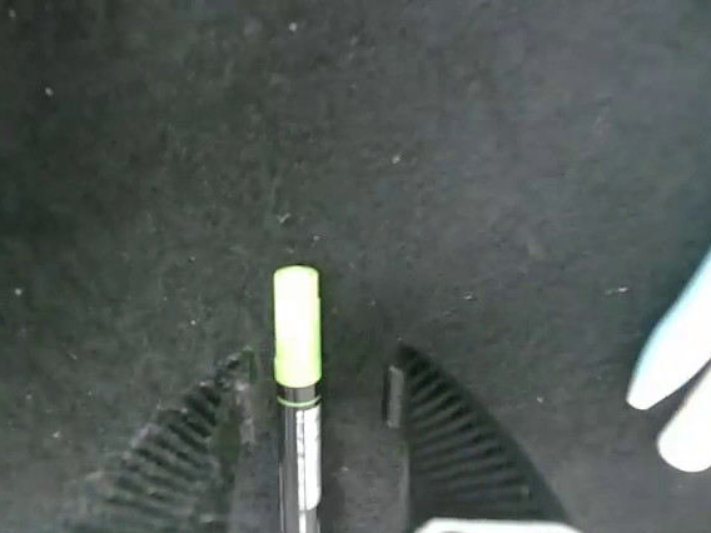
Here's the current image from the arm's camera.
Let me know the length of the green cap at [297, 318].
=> 2.7cm
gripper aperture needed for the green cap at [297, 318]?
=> 1.0cm
